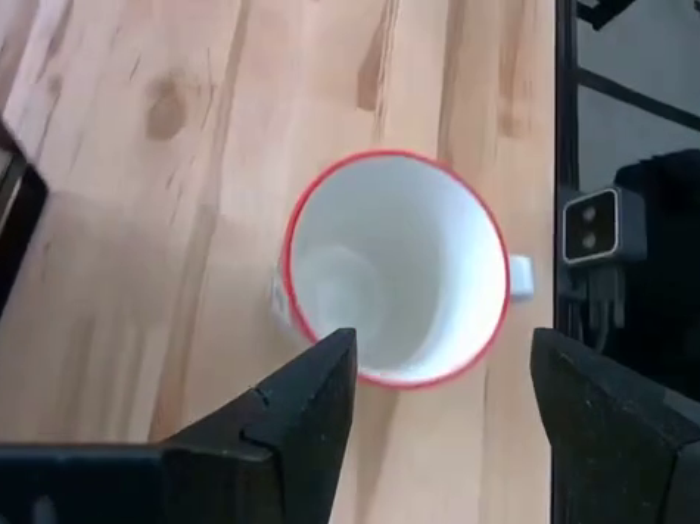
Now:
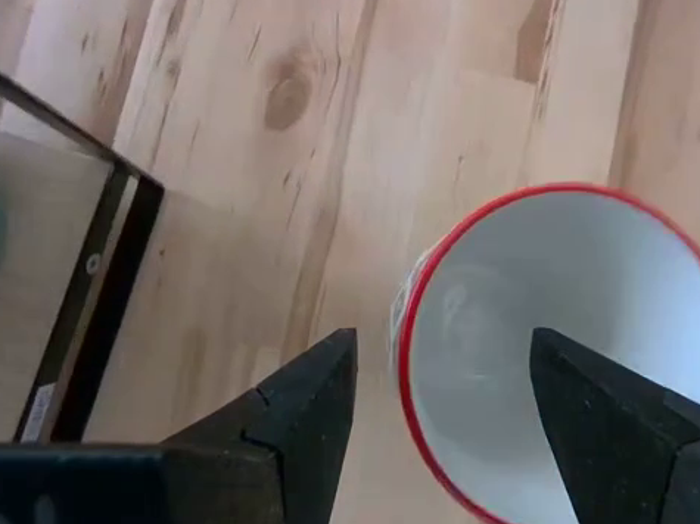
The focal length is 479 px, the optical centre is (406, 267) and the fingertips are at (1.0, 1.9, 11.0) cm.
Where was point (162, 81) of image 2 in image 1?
[44, 96]
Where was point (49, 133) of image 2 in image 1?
out of view
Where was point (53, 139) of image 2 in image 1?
out of view
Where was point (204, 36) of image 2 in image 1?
[85, 59]
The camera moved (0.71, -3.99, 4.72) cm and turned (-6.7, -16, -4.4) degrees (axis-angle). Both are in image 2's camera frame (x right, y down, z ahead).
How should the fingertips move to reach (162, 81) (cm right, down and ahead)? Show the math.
Match in image 1: (44, 96)
Lens distortion: small
With the camera's turn undone = (44, 96) rotated by (6.7, 16, 4.4) degrees = (224, 40)
Disparity in x = 224 − 162 = 62 px
Pixels from centre = 224 − 406 = -182 px
Depth = (focal length × move right − pixels from centre × move ahead) ÷ disparity = (479 × 0.71 − (-182) × 4.72) ÷ 62 = (340.09 − (-859.04)) ÷ 62 = 1199.13 ÷ 62 = 19.3 cm
Right of the camera = (x − centre x) × depth ÷ focal length = (162 − 406) × 19.3 ÷ 479 = -9.8 cm
Down from the camera = (y − centre y) × depth ÷ focal length = (81 − 267) × 19.3 ÷ 479 = -7.5 cm
From the fingertips = (right, down, depth) − fingertips = (-9.8, -7.5, 19.3) − (1.0, 1.9, 11.0) = (-10.8, -9.4, 8.3) cm
Would closing now pinch that exact spot? no
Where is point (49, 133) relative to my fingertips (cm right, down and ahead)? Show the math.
Match in image 1: out of view, so can't triangulate
Estimated depth ≈ 15.7 cm
Right of the camera ≈ -11.9 cm
Down from the camera ≈ -4.5 cm
From the fingertips = (right, down, depth) − fingertips = (-11.9, -4.5, 15.7) − (1.0, 1.9, 11.0) = (-12.9, -6.4, 4.7) cm
Would closing now pinch that exact spot? no
